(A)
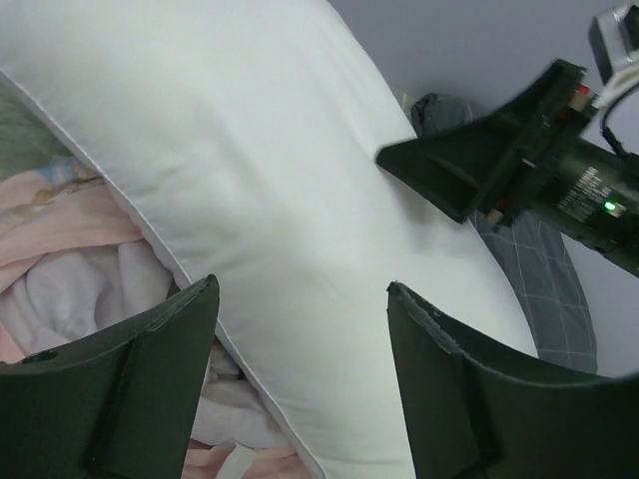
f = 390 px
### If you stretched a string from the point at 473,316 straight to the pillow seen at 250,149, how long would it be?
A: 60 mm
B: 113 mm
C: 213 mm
C

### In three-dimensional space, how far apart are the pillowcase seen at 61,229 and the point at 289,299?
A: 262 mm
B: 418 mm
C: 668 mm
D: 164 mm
D

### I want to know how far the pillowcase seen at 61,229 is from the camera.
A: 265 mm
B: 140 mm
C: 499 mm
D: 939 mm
A

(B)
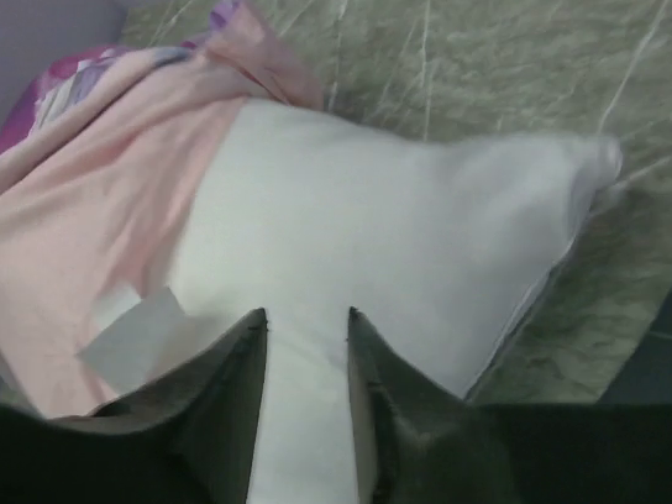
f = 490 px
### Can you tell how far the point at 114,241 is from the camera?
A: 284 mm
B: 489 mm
A

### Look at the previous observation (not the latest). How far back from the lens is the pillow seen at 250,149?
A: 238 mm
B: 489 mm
A

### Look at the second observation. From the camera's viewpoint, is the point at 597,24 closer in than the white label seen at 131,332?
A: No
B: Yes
A

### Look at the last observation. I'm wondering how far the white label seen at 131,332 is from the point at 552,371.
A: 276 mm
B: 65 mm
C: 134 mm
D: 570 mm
A

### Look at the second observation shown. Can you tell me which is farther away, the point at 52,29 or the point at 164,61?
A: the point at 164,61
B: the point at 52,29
B

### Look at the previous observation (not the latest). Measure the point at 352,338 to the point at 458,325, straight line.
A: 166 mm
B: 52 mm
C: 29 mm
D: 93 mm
A

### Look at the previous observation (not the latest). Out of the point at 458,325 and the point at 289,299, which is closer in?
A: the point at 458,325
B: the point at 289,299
A

